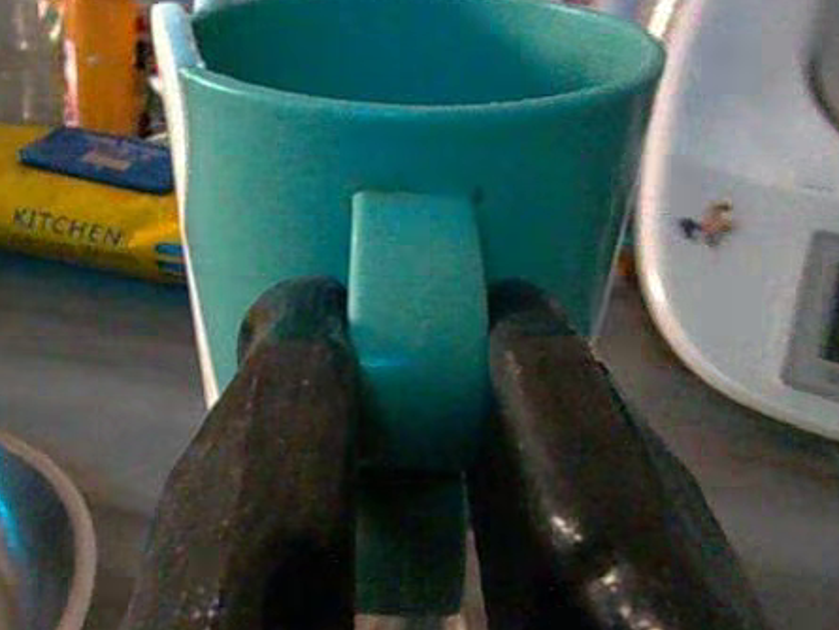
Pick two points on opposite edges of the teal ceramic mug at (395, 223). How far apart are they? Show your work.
True span ≈ 6.9 cm
Edges: (182, 198), (612, 250)
Span in the image = sqrt((612 - 182)^2 + (250 - 198)^2) = 433 px
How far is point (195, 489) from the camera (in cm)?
6.3
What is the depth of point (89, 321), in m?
0.374
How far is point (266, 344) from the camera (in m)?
0.076
